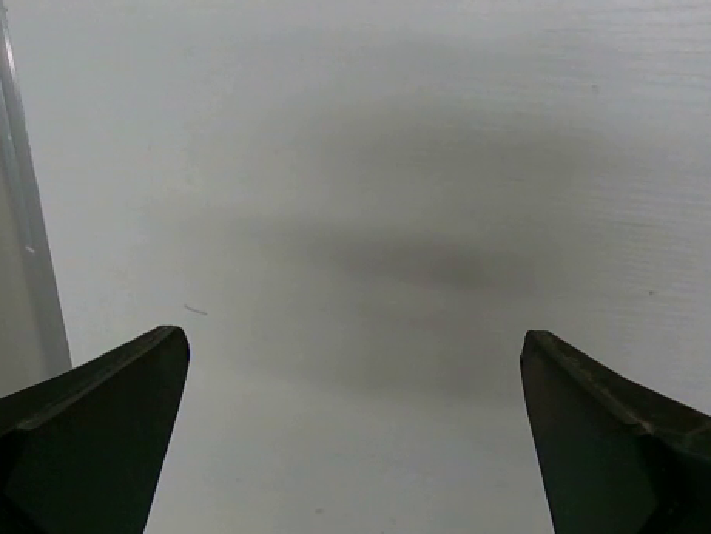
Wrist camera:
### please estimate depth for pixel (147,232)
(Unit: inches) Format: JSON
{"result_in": 12.2}

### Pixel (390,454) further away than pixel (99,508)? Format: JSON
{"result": true}

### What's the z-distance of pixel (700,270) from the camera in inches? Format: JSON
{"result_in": 9.4}

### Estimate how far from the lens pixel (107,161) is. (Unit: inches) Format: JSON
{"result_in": 11.8}

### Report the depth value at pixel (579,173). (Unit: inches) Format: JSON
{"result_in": 9.4}

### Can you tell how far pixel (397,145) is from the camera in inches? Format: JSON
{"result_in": 10.1}

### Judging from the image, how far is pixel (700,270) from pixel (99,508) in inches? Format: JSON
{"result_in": 9.1}

